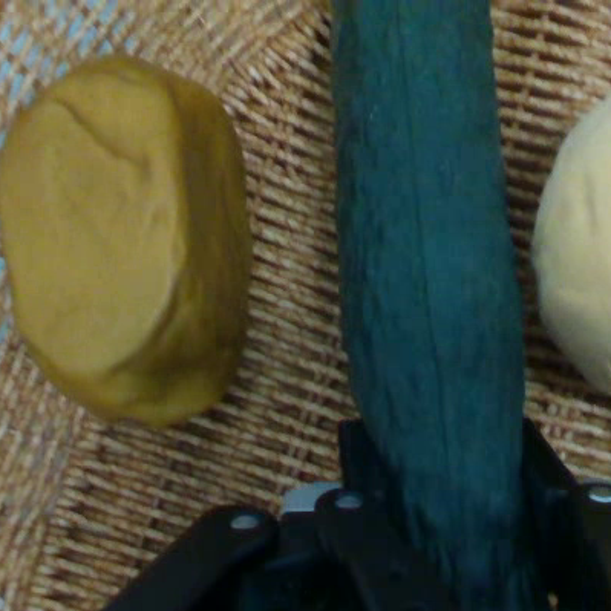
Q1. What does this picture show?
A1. It shows a black gripper around a dark green cucumber-like object on a woven surface, with a yellow-brown lumpy object on one side and a cream rounded one on the other.

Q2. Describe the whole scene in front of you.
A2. A long dark green object that looks like a cucumber lies between the black jaws of the gripper, on a tan woven surface. To its left is a lumpy yellow-brown object resembling a potato, and a pale cream rounded object is partly visible at the right edge. A little light blue shows at the left edge.

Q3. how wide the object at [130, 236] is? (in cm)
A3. 6.0 cm

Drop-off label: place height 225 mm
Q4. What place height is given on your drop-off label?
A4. The place height is 225 mm.

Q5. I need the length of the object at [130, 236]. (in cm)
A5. 8.6 cm

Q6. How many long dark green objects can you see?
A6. There is one long dark green object.

